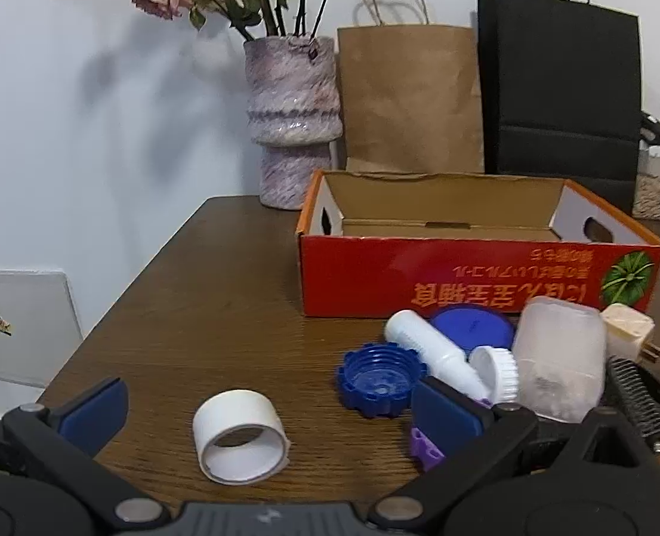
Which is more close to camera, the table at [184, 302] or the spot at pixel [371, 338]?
Going with the spot at pixel [371, 338].

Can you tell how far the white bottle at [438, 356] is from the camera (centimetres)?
About 26.8 cm.

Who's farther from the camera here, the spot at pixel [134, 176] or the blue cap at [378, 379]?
The more distant is the spot at pixel [134, 176].

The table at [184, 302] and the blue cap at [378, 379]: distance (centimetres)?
Just about 20.3 cm.

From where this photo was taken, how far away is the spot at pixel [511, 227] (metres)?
Estimated at 0.548 m.

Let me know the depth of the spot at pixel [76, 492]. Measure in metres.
It's 0.057 m away.

